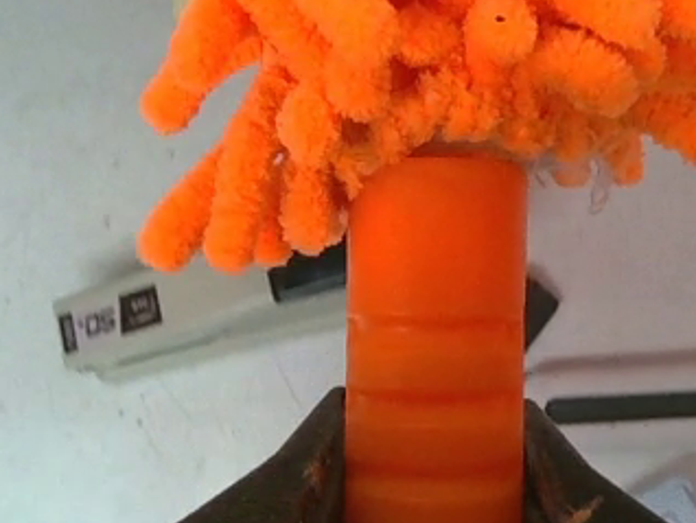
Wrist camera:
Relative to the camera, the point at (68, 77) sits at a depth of 34 centimetres.
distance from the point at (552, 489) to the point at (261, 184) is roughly 5 centimetres
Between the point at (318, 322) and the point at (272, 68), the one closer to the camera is the point at (272, 68).
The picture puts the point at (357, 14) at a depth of 10 centimetres.
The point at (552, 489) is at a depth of 10 centimetres.
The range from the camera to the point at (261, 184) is 11 centimetres.
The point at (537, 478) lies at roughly 10 centimetres from the camera.
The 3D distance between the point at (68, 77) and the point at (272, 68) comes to 25 centimetres.
